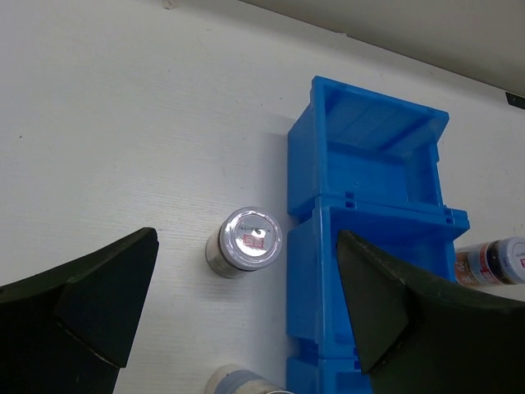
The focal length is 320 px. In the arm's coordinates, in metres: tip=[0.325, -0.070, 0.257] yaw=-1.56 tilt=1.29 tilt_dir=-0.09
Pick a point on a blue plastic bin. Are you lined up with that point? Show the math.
Blue plastic bin: at (362, 144)
Going straight down, the gripper lands at: (178, 290)
Error right in the picture ~ 0.254 m
Error up in the picture ~ 0.229 m
Picture right, in the arm's axes = (cos(yaw), sin(yaw)) = (cos(-1.56), sin(-1.56)) = (0.011, -1.000)
Picture up, in the arm's axes = (-sin(yaw), cos(yaw)) = (1.000, 0.011)
Move = error right * picture right + error up * picture up = 0.254 * (0.011, -1.000) + 0.229 * (1.000, 0.011) = (0.232, -0.251) m
Target = tip + move = (0.325, -0.070) + (0.232, -0.251) = (0.557, -0.321) m
Length of the move = sqrt(0.232**2 + (-0.251)**2) = 0.342 m
Lined up (within 0.02 m)? 0.342 >= 0.02, so no
